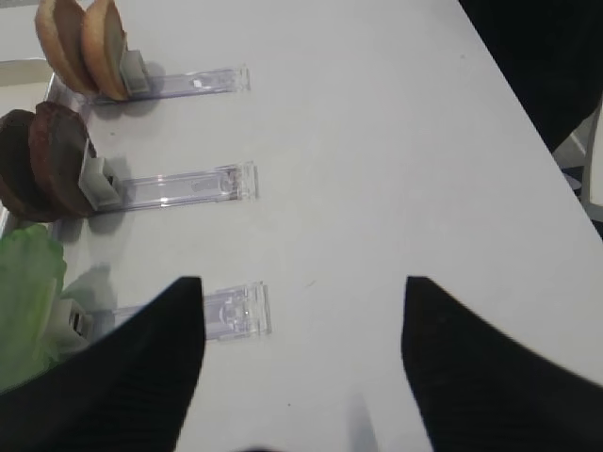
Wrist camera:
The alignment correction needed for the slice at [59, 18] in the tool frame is 187 mm to the left and 75 mm up.
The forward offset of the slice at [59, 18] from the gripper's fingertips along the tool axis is 287 mm.
